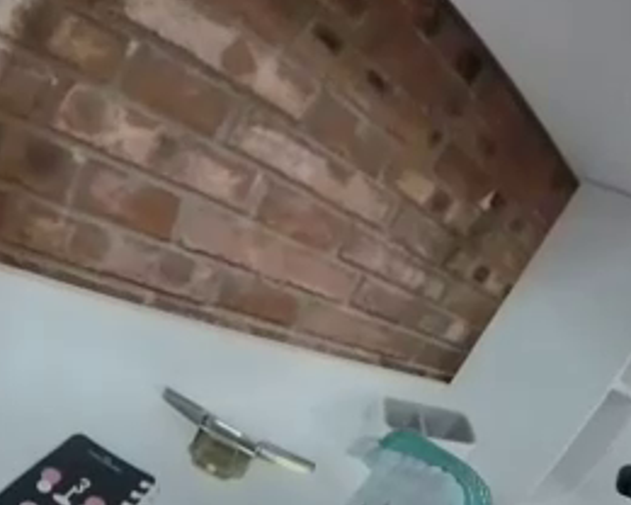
Farther one, the surface at (469, 88) or the surface at (467, 345)?

The surface at (467, 345).

What depth would a depth sensor at the camera report for the surface at (612, 229)? I need it in inches.

Approximately 17 in.

How far is the surface at (607, 418) from me, looking through this camera? I need it in inches.

Approximately 20 in.

which is deeper the surface at (530, 112) or the surface at (484, 307)

The surface at (484, 307).

Using depth, how far is the surface at (556, 484) from the surface at (469, 88)? I need it in inches.

Approximately 29 in.

